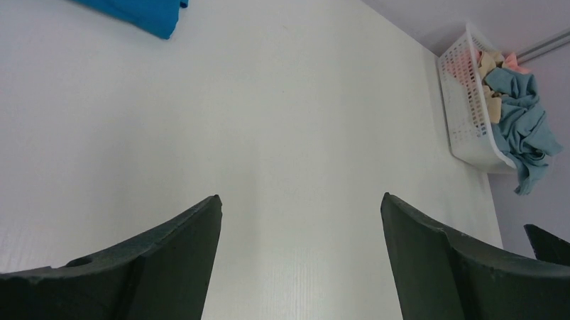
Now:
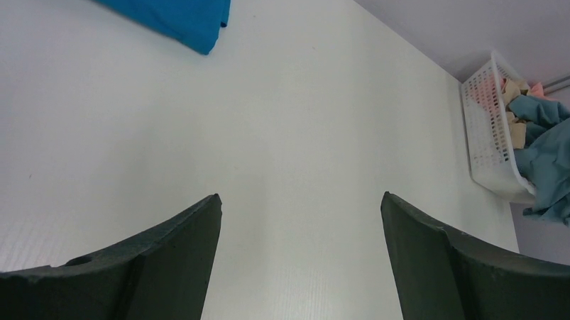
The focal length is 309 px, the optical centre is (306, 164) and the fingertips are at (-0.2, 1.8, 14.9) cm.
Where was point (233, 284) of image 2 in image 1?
[221, 274]
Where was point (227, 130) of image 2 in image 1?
[201, 119]
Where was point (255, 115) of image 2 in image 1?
[228, 101]
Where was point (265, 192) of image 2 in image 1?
[251, 183]
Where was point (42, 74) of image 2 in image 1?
out of view
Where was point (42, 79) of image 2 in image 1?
out of view
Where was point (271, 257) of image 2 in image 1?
[259, 249]
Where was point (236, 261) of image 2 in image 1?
[223, 255]
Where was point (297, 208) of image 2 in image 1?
[284, 199]
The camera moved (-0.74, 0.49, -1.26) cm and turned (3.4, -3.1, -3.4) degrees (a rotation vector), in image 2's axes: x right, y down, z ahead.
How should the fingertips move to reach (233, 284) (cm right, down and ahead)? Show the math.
Same point in image 1: (221, 274)
Lens distortion: too large to triangulate
Depth by eye ≈ 30.9 cm
Right of the camera ≈ -7.3 cm
Down from the camera ≈ 12.2 cm
From the fingertips = (right, down, depth) - fingertips = (-7.3, 12.2, 30.9) - (-0.2, 1.8, 14.9) = (-7.1, 10.4, 16.0) cm
Would the fingertips close on that exact spot? no
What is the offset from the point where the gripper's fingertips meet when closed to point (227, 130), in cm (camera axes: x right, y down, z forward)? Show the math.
Same point in image 1: (201, 119)
Lens distortion: small
With the camera's turn undone = (201, 119) rotated by (-3.4, 3.1, 3.4) degrees = (222, 133)
Disparity in x = 222 - 227 = -5 px, too small to triangulate
Depth by eye ≈ 35.2 cm
Right of the camera = (x - centre x) · depth / focal length = (227 - 306) · 35.2 / 309 = -9.0 cm
Down from the camera = (y - centre y) · depth / focal length = (130 - 164) · 35.2 / 309 = -3.9 cm
From the fingertips = (right, down, depth) - fingertips = (-9.0, -3.9, 35.2) - (-0.2, 1.8, 14.9) = (-8.8, -5.7, 20.3) cm
Would the fingertips close on that exact spot? no
